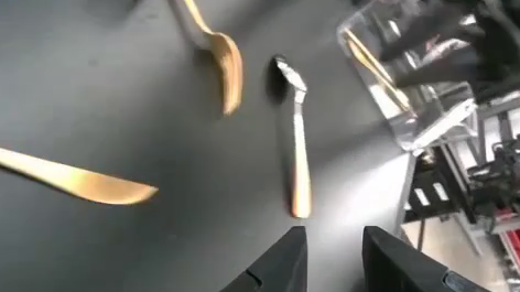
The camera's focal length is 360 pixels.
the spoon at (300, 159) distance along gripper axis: 216 millimeters.
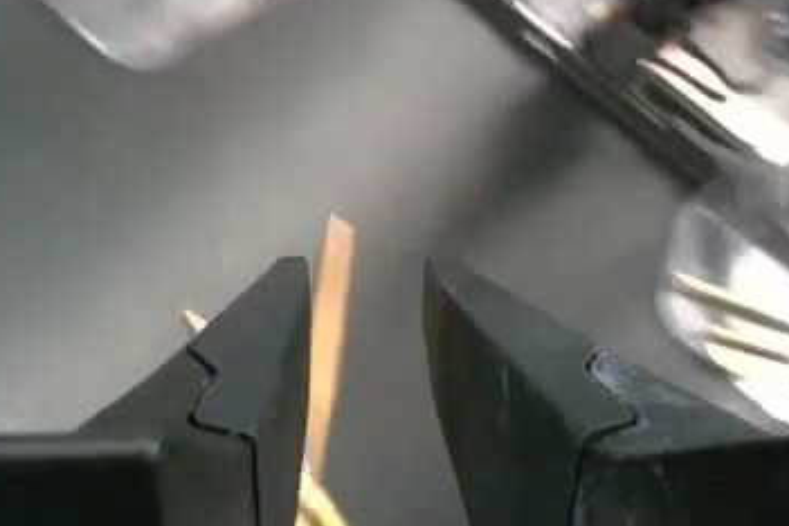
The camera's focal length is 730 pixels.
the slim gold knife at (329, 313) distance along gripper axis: 210 millimeters.
